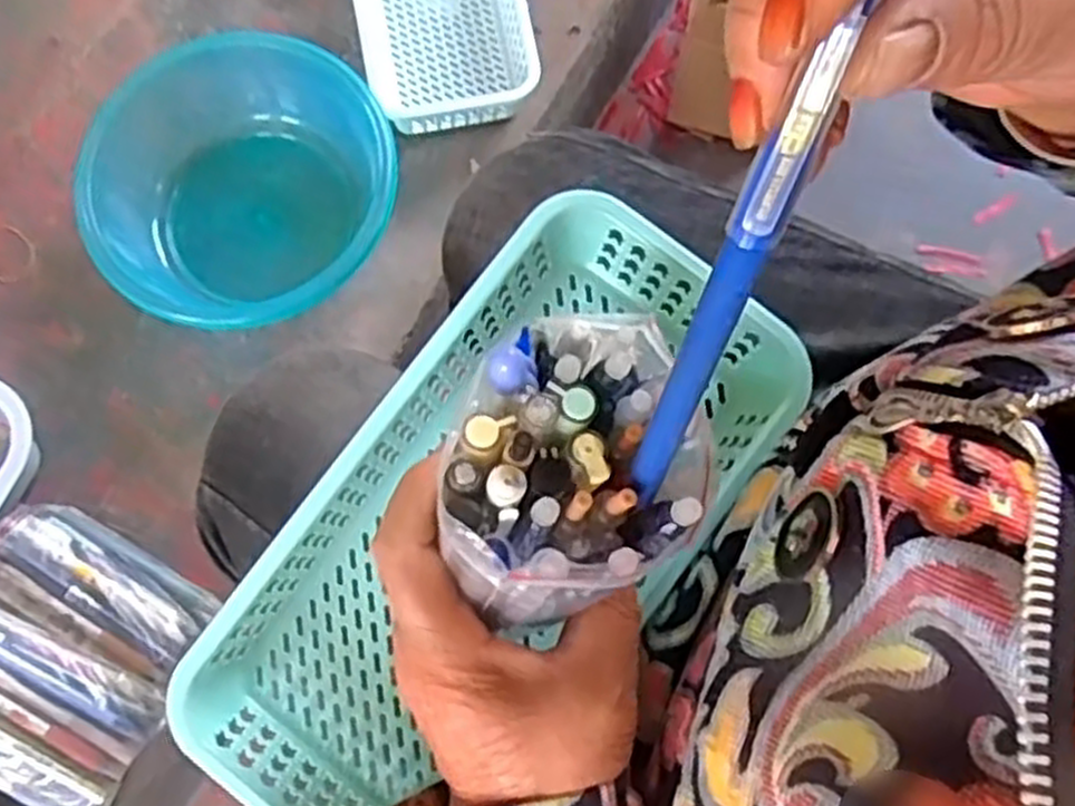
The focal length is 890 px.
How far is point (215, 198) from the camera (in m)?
0.62
